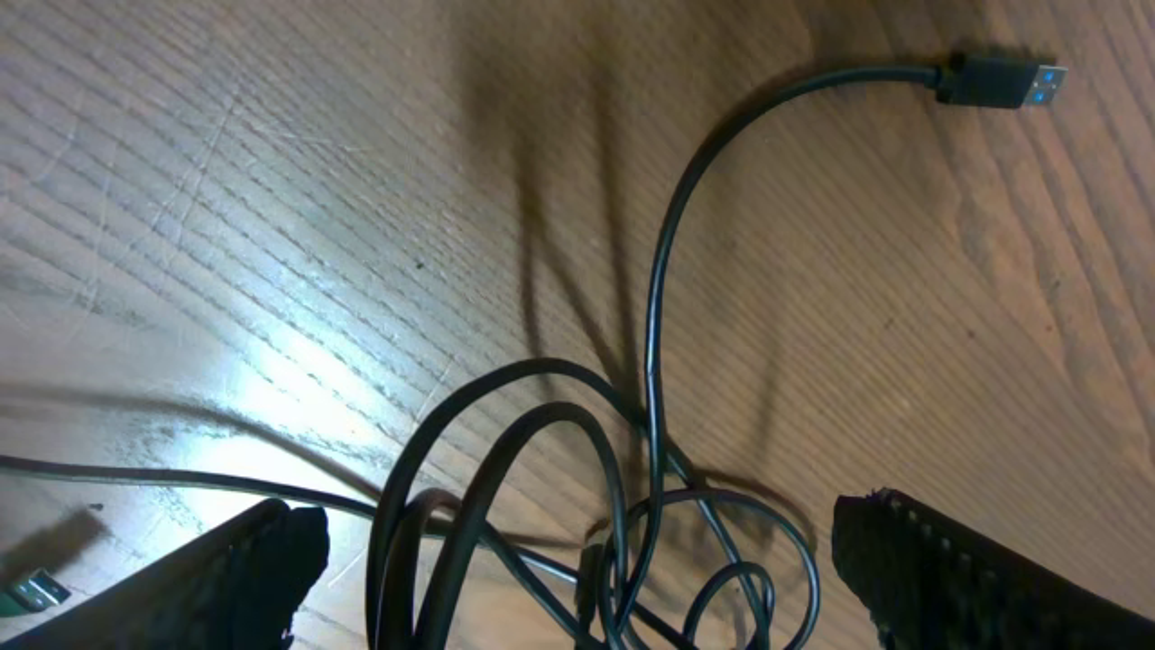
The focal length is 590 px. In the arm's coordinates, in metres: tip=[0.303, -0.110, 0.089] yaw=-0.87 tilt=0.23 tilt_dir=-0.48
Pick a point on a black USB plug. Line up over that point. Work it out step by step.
Black USB plug: pixel (993, 82)
Spot straight below the gripper: (511, 320)
Error right in the picture: about 0.156 m
Error up in the picture: about 0.073 m
Picture right, in the arm's axes = (cos(yaw), sin(yaw)) = (cos(-0.87), sin(-0.87)) = (0.645, -0.764)
Picture up, in the arm's axes = (-sin(yaw), cos(yaw)) = (0.764, 0.645)
Move = error right * picture right + error up * picture up = 0.156 * (0.645, -0.764) + 0.073 * (0.764, 0.645) = (0.156, -0.072) m
Goal = tip + move = (0.303, -0.110) + (0.156, -0.072) = (0.459, -0.182) m
Distance to move = sqrt(0.156^2 + (-0.072)^2) = 0.172 m
Lined up to begin with (within 0.02 m)? 0.172 >= 0.02, so no
